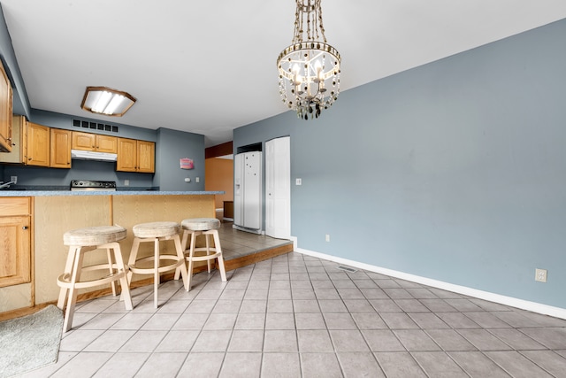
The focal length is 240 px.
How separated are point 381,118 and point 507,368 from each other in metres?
2.62

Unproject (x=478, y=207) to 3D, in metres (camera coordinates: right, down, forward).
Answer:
(1.99, 0.19, 2.42)

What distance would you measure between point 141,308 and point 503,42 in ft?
13.8

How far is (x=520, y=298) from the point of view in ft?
7.14

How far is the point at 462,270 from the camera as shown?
2480mm

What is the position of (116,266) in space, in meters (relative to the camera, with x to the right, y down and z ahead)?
(-1.48, 0.69, 2.10)

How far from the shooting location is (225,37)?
89.1 inches

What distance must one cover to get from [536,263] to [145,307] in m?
3.52

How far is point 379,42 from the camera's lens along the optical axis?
235 centimetres

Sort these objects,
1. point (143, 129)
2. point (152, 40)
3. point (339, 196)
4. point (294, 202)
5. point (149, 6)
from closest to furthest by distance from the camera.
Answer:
point (149, 6), point (152, 40), point (339, 196), point (294, 202), point (143, 129)

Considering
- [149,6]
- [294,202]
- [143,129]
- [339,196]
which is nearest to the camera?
[149,6]

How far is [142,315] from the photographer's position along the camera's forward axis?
6.46 feet

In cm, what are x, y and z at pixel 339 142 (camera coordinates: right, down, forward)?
(83, -70, 351)

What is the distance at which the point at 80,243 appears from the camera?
1751 millimetres

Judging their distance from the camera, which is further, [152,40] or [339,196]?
[339,196]

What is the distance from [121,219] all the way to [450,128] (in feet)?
11.8

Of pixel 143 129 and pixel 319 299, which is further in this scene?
pixel 143 129

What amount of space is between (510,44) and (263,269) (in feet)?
11.8

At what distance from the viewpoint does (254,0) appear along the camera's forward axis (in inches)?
71.6

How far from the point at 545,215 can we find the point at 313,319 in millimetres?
2251

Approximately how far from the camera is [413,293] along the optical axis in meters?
2.47

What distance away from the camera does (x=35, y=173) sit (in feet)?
14.0

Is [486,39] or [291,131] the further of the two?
[291,131]
